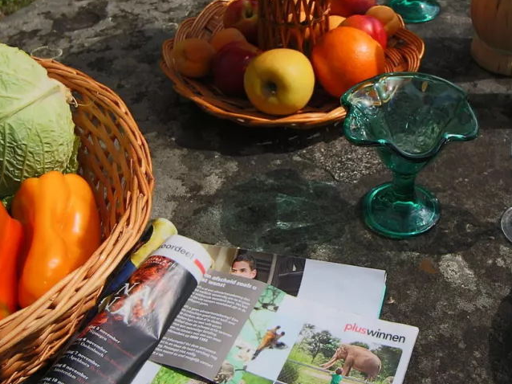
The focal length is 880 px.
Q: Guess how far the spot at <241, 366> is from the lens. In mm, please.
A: Looks like 656 mm.
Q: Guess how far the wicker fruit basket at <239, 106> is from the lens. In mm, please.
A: Looks like 895 mm.
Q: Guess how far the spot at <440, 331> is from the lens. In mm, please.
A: Looks like 705 mm.
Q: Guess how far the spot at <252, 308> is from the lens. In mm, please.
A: Looks like 697 mm.
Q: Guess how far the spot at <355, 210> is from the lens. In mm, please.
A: Looks like 814 mm.
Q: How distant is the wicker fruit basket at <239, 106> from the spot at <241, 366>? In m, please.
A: Best guess: 0.316 m.
